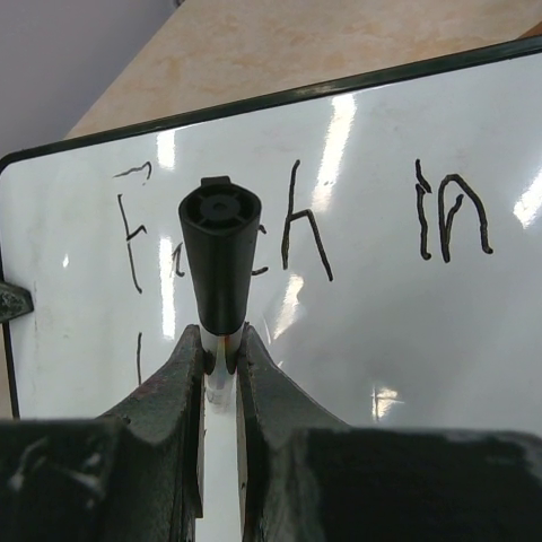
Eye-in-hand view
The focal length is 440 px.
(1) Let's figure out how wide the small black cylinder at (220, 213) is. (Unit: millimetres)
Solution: 13 millimetres
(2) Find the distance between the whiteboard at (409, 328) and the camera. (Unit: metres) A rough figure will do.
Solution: 0.17 metres
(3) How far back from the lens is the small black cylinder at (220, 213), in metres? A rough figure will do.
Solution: 0.08 metres
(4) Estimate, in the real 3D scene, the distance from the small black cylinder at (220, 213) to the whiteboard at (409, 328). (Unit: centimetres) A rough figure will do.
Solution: 12 centimetres
